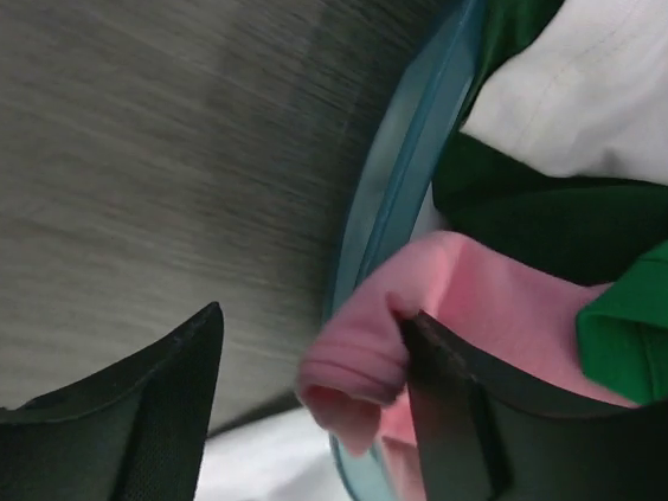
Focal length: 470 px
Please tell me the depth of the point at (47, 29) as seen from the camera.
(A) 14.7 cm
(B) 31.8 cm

A

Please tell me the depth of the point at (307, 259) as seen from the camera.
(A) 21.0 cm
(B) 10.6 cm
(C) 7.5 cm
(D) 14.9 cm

A

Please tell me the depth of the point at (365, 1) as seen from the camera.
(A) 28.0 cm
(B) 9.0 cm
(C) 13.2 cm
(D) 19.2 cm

D

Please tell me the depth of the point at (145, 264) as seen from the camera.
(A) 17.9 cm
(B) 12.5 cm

A

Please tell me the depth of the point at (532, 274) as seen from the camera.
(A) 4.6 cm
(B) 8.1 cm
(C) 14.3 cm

C

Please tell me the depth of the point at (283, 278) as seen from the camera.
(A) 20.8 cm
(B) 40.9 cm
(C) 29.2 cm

A

